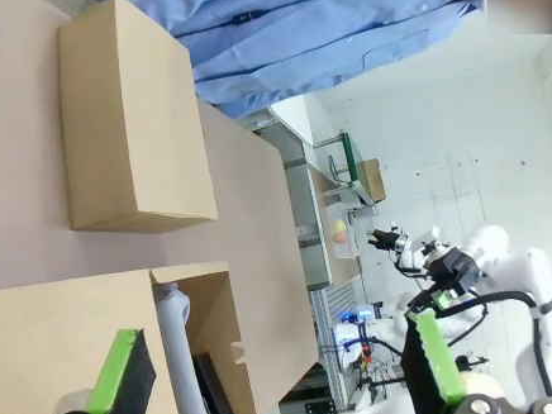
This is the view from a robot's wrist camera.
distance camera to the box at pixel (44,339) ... 29.1 cm
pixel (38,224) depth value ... 38.7 cm
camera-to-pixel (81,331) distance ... 32.0 cm
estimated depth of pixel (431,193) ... 366.9 cm
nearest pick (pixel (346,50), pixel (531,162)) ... pixel (346,50)
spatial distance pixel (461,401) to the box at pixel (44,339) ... 29.3 cm
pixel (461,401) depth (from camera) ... 9.1 cm
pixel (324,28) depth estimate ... 77.3 cm
